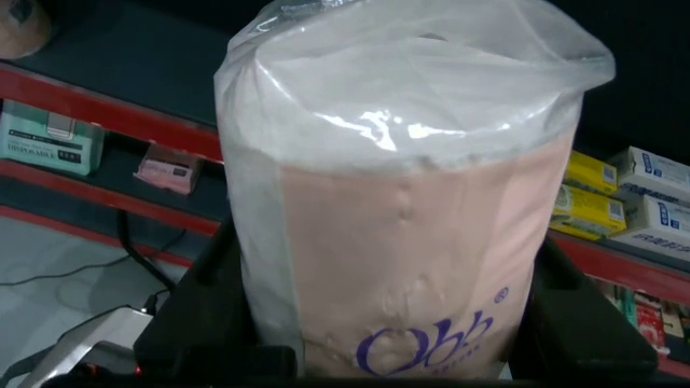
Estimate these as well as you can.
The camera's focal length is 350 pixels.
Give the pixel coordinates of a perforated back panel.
This image doesn't seem to have a perforated back panel in it.
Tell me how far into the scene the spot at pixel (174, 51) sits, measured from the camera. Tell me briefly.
Somewhere near 426 millimeters.
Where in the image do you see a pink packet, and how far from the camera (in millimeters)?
(168, 169), 748 millimeters
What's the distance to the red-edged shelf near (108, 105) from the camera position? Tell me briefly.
Close to 402 millimeters.
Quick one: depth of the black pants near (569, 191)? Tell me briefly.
I don't see the black pants anywhere in the frame.
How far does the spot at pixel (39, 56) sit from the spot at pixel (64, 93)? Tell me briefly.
Approximately 48 millimeters.
